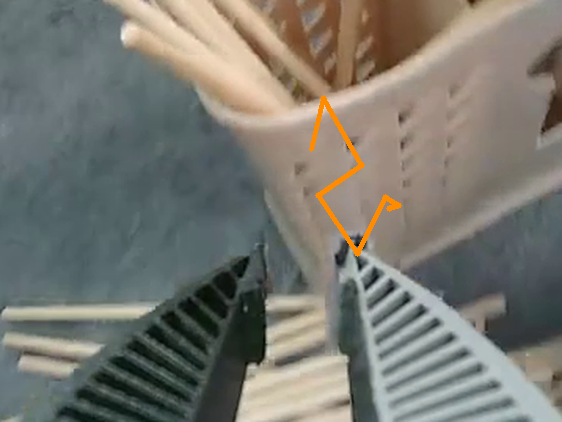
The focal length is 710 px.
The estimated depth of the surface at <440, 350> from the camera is 10 cm.
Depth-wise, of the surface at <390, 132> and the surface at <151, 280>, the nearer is the surface at <390, 132>.
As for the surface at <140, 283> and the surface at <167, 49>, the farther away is the surface at <140, 283>.
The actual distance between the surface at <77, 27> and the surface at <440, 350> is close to 35 cm.
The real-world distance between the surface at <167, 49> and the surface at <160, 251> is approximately 19 cm.
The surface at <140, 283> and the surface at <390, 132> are 17 cm apart.
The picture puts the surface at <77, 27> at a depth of 40 cm.
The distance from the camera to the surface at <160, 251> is 33 cm.
